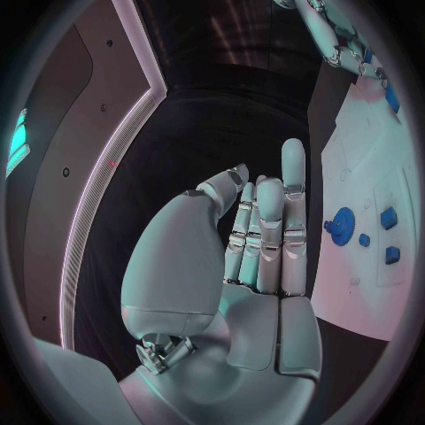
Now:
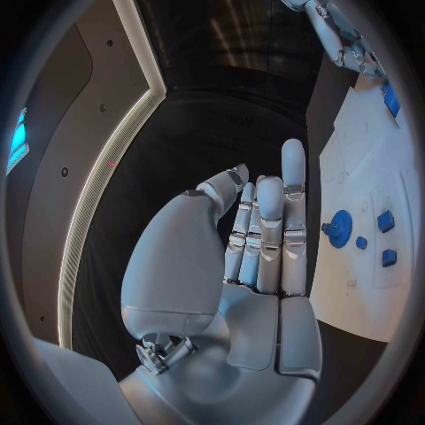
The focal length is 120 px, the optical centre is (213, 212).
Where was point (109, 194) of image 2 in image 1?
[110, 193]
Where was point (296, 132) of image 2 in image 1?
[297, 129]
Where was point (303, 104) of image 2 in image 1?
[304, 102]
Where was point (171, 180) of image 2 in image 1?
[172, 178]
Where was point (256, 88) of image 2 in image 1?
[257, 85]
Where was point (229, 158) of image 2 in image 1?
[230, 156]
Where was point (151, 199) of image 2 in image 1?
[152, 198]
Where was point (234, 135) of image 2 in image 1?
[235, 133]
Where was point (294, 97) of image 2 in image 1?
[295, 95]
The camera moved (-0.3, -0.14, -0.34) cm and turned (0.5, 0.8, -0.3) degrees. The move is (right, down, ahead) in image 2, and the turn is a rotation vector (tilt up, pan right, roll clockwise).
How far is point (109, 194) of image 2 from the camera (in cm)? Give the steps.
In image 1: (110, 193)
Lens distortion: too large to triangulate
Depth ≈ 111.6 cm
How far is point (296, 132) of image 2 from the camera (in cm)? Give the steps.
In image 1: (297, 129)
Lens distortion: too large to triangulate
Depth ≈ 73.6 cm
